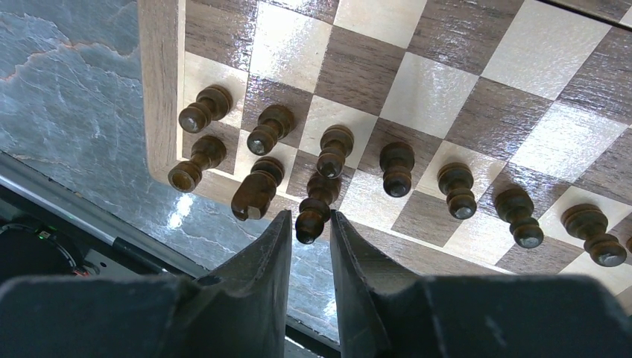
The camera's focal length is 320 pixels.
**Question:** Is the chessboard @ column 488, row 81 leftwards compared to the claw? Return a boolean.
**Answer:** false

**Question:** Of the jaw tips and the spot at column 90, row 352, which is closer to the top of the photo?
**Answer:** the jaw tips

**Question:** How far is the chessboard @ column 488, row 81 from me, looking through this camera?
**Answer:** around 4.9 in

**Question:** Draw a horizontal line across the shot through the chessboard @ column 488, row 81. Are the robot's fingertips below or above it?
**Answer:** below

